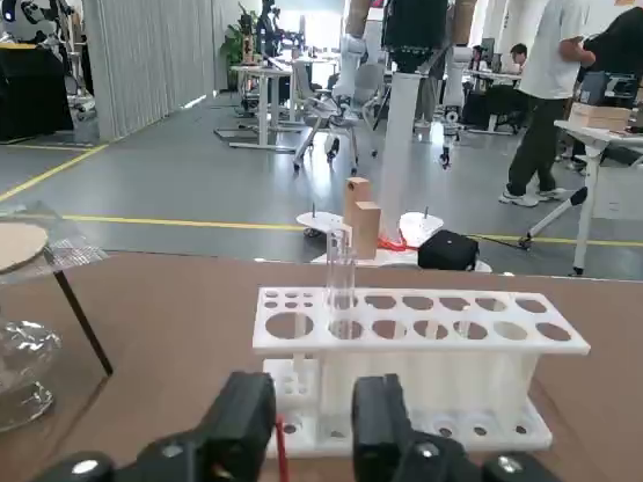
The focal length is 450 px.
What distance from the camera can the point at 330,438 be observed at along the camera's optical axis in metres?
0.32

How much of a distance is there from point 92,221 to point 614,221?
3497mm

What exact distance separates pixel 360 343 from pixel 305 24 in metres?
6.99

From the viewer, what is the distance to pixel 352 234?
6.828 ft

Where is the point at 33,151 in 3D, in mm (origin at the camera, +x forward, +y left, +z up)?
(3871, 2412, 751)

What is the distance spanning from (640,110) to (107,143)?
13.755 ft

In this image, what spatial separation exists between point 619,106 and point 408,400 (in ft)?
7.82

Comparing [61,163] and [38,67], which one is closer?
[61,163]

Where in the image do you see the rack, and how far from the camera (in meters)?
(423, 351), 0.280 meters

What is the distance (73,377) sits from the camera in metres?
0.37

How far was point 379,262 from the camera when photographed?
6.638 feet

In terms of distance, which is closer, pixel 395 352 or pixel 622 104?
pixel 395 352

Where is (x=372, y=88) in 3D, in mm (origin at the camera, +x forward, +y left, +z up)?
(4152, -475, 1407)

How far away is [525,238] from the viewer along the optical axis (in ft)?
8.50

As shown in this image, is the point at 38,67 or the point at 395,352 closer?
the point at 395,352

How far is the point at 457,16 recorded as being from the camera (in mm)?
1853

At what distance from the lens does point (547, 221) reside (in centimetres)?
243.8

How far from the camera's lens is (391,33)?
1.83 metres
